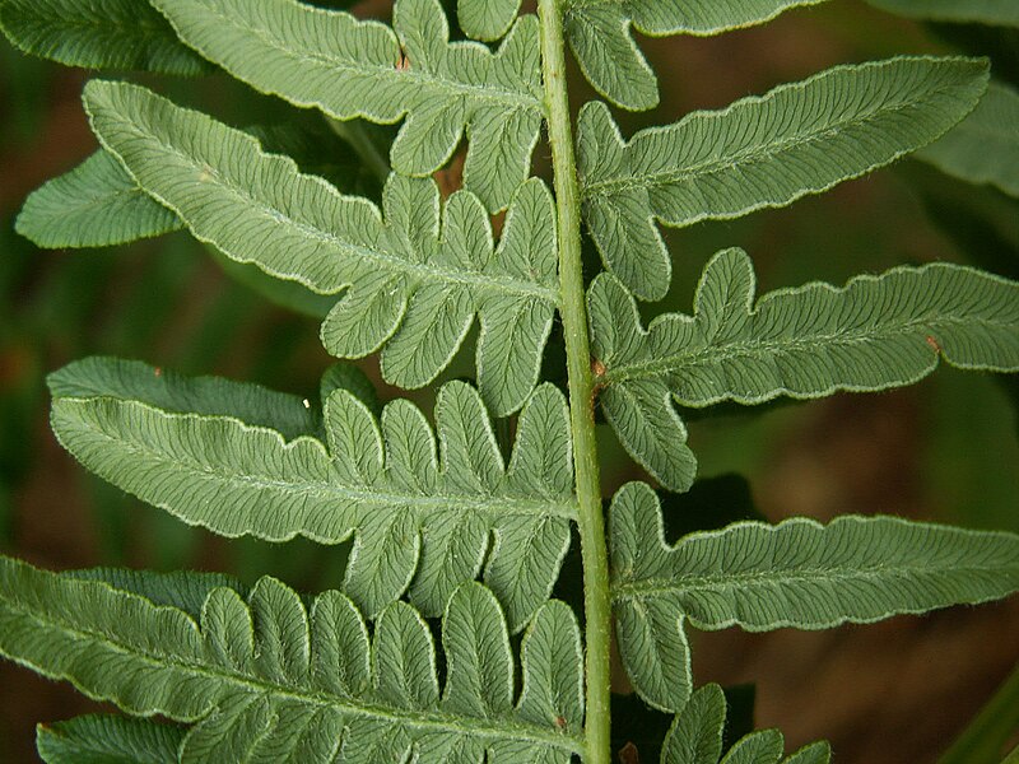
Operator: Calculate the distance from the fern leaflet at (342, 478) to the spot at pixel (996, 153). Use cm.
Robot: Roughly 7.2 cm.
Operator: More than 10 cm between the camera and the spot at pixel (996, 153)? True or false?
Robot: True
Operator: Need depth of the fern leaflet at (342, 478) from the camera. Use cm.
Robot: Roughly 13.4 cm from the viewpoint.
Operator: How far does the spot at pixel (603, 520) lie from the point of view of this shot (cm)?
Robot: Maybe 13.5 cm.
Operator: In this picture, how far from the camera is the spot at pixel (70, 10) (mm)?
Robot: Approximately 140 mm.
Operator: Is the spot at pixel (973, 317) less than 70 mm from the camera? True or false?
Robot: False
